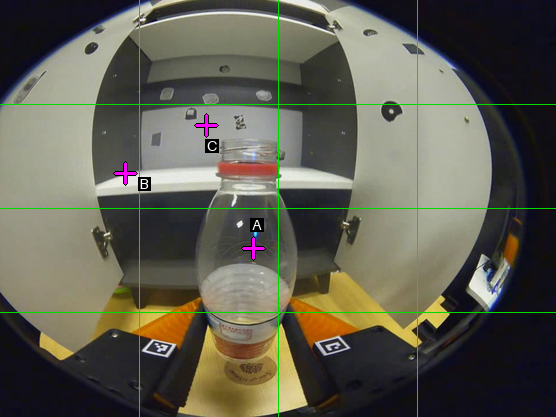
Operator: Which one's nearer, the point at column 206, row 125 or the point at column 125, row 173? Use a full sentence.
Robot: Of the point at column 206, row 125 and the point at column 125, row 173, the one in front from the camera's view is the point at column 125, row 173.
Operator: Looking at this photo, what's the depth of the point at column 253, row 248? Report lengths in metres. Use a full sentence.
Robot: The camera is separated from the point at column 253, row 248 by 0.082 metres.
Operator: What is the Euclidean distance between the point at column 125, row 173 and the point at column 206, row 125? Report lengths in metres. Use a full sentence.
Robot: The distance of the point at column 125, row 173 from the point at column 206, row 125 is about 0.259 metres.
